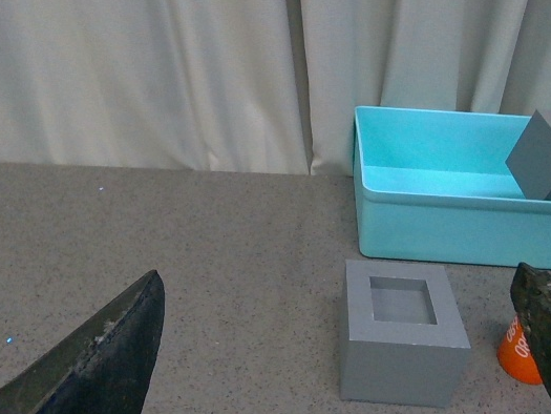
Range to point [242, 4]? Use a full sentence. Point [242, 4] appears at a camera distance of 0.541 m.
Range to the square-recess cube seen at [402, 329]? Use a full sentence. The square-recess cube seen at [402, 329] appears at a camera distance of 0.319 m.
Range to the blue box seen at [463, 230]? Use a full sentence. The blue box seen at [463, 230] appears at a camera distance of 0.456 m.
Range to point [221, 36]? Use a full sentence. Point [221, 36] appears at a camera distance of 0.564 m.
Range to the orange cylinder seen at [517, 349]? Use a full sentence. The orange cylinder seen at [517, 349] appears at a camera distance of 0.358 m.
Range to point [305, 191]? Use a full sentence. Point [305, 191] appears at a camera distance of 0.632 m.
